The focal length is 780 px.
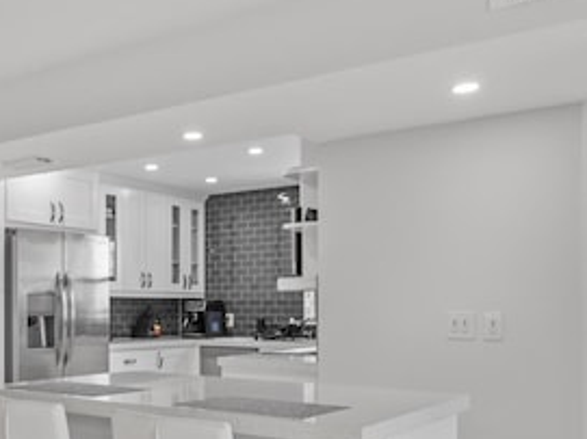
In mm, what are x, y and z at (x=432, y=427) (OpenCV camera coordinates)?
(429, 656, 2503)

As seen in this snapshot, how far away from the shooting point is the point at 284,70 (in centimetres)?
314

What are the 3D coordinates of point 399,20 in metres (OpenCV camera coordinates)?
(0.35, -0.68, 2.91)

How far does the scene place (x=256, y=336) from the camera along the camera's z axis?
24.3 ft

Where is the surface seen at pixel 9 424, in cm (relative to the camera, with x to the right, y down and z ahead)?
(-93, 67, 242)

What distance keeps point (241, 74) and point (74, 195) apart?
3.09m

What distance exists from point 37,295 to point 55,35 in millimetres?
2449

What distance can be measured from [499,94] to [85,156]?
2.23m

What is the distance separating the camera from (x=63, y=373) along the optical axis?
5.45 metres

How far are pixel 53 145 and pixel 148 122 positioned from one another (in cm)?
78

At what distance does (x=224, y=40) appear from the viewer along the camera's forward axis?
3289 millimetres

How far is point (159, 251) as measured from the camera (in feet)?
23.7

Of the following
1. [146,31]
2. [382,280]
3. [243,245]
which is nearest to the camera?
[146,31]

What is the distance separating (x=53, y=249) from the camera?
5533mm

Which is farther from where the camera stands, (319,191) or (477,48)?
(319,191)

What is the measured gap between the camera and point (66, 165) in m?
4.64

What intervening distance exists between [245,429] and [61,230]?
12.8 ft

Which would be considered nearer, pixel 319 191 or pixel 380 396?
pixel 380 396

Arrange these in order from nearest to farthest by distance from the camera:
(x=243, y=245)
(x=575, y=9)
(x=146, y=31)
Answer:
(x=575, y=9), (x=146, y=31), (x=243, y=245)

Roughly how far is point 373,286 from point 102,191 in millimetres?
3158

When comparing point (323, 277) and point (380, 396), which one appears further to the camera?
point (323, 277)

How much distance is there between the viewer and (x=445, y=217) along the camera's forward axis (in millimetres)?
3936

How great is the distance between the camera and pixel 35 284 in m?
5.33
